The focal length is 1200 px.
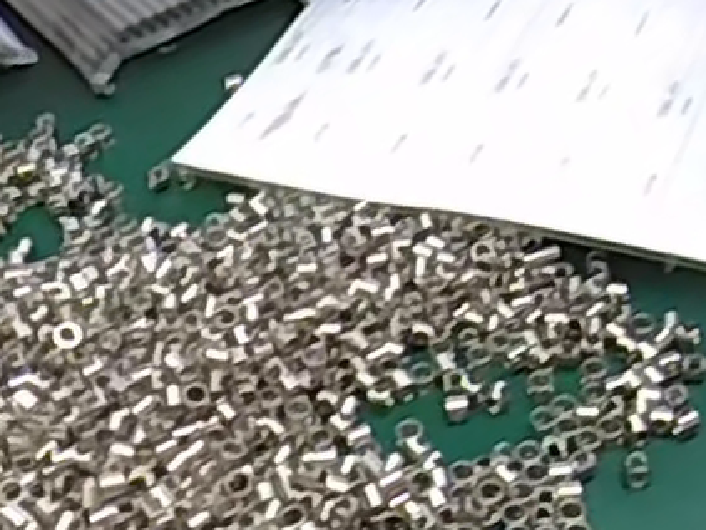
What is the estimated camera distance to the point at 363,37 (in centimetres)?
65.9

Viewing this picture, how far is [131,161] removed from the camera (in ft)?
2.044

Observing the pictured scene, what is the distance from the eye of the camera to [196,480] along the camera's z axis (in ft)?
1.470

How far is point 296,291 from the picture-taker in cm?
50.7

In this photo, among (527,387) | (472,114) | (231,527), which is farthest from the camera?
(472,114)

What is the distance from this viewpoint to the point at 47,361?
19.38 inches

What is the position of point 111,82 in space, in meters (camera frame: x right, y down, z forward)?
(-0.131, -0.099, 0.683)

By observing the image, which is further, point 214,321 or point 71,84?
point 71,84

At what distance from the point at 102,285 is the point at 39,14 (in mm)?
263

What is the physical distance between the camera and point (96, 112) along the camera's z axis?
667mm

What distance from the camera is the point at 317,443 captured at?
18.15 inches

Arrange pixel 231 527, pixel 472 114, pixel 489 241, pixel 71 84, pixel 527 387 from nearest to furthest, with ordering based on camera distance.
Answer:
pixel 231 527
pixel 527 387
pixel 489 241
pixel 472 114
pixel 71 84

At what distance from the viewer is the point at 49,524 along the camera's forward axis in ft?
1.422

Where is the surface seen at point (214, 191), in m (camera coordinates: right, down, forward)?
(-0.065, -0.035, 0.591)

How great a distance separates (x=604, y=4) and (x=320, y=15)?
0.158 metres

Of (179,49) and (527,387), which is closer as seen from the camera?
(527,387)

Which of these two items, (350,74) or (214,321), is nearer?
(214,321)

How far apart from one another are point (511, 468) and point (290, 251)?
0.147 metres

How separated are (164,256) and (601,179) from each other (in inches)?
7.78

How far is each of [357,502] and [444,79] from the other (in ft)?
0.854

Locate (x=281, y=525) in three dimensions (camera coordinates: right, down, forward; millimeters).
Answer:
(-26, 95, 434)

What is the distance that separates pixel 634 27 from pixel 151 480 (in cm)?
35.0

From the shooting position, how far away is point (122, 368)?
0.484 meters
